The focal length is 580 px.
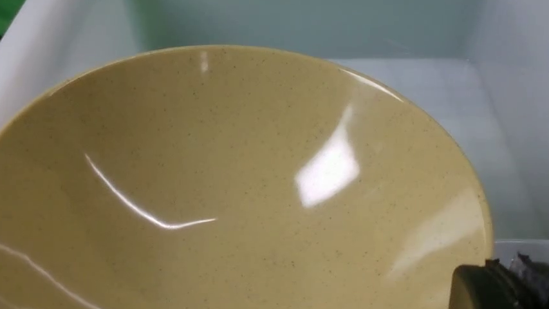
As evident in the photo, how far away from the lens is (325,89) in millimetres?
338

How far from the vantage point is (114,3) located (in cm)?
51.3

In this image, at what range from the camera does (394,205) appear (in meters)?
0.30

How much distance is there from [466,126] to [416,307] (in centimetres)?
31.4

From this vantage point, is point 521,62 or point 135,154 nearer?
point 135,154

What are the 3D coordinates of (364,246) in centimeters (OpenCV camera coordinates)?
(4.7, 4.8, 30.5)

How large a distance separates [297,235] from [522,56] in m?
0.28

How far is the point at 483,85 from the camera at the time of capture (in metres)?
0.57

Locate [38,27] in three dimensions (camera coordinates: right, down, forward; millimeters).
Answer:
(-153, -83, 383)

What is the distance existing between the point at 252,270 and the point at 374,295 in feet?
0.23

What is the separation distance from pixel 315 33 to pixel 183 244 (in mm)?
329

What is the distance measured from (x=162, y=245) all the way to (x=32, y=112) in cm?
9.7

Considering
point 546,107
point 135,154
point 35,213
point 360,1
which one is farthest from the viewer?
point 360,1

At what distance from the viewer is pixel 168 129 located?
0.34m

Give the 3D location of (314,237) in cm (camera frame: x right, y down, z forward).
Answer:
(2.2, 4.6, 32.4)

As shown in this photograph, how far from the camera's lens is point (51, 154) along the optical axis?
28.9 cm

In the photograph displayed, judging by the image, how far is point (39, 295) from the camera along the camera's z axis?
247 mm

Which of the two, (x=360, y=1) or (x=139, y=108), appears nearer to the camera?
(x=139, y=108)

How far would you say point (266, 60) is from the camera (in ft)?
1.12

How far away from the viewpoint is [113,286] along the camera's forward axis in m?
0.29

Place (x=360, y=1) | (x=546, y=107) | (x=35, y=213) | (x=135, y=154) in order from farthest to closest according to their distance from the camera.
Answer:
1. (x=360, y=1)
2. (x=546, y=107)
3. (x=135, y=154)
4. (x=35, y=213)

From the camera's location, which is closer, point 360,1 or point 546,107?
point 546,107

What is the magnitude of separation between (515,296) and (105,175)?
25.3cm
